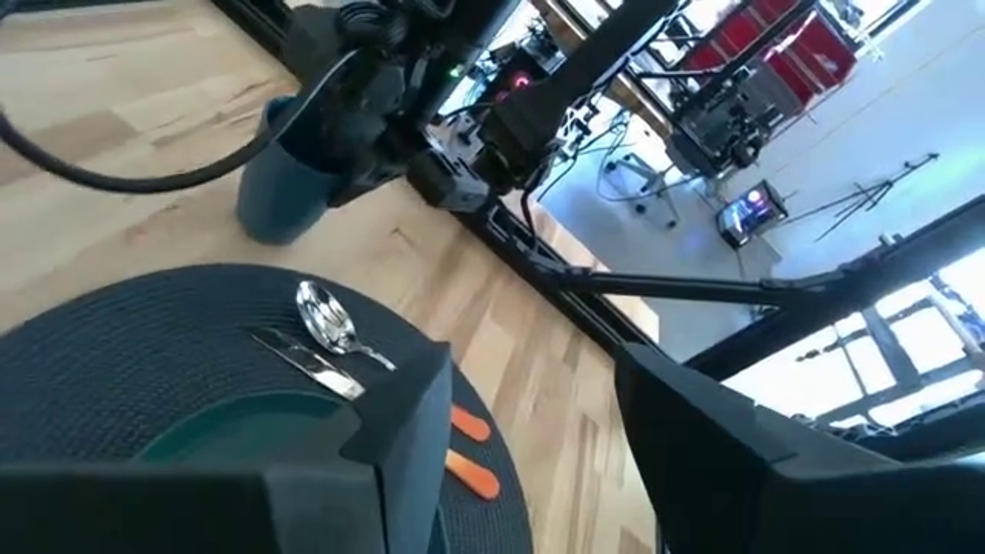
Were the photo printed and hung upside down on a wall, which of the spoon located at x=327, y=317 or the blue cup located at x=288, y=185 would be seen nearer the floor? -> the blue cup
If x were measured rightward from the left edge, which of the blue cup located at x=288, y=185 and the image centre would have the higher x, the centre or the object? -> the centre
